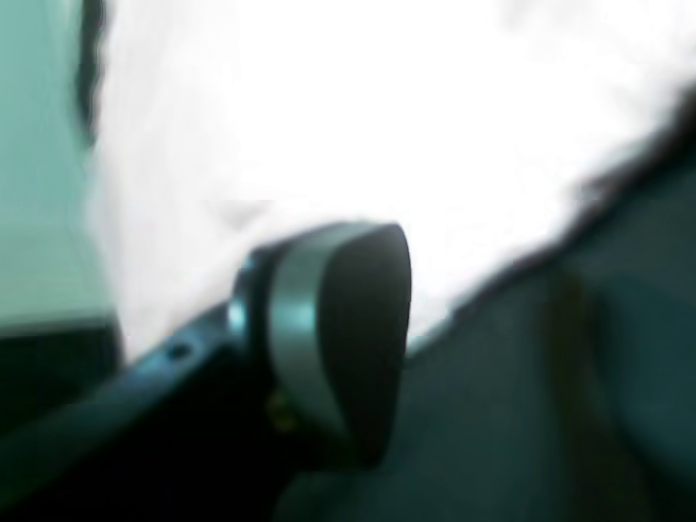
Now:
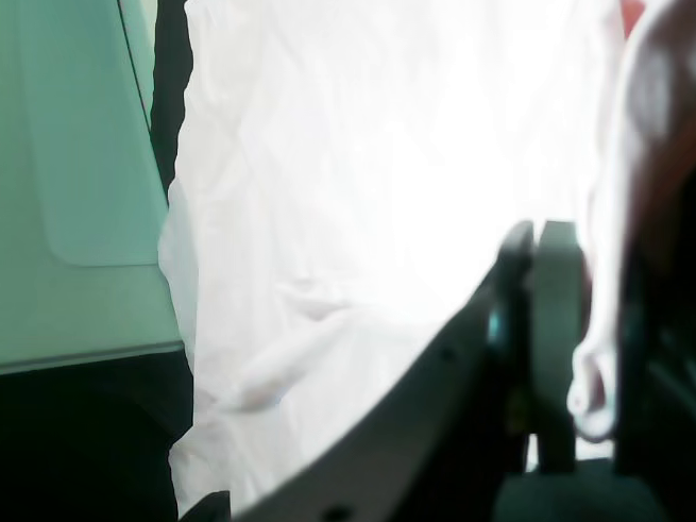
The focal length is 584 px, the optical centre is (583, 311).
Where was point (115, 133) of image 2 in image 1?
[35, 96]
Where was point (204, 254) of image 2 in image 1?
[130, 207]
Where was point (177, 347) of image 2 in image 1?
[109, 317]
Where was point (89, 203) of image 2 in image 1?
[9, 168]
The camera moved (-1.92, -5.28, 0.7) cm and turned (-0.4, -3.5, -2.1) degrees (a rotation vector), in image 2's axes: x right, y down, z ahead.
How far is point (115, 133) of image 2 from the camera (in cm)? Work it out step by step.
In image 1: (35, 96)
Lens distortion: too large to triangulate
Estimated depth ≈ 59.1 cm
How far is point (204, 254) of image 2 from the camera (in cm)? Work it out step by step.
In image 1: (130, 207)
Lens distortion: small
Corrected for the turn = (130, 207) rotated by (0.4, 3.5, 2.1) degrees = (188, 192)
Disparity in y = 192 - 254 = -62 px
Pixels from centre = 192 - 311 = -119 px
Depth = (focal length × move down - pixels from centre × move ahead) / disparity = (584 × (-5.28) - (-119) × 0.7) / (-62) = (-3083.52 - (-83.3)) / (-62) = -3000.22 / (-62) = 48.4 cm
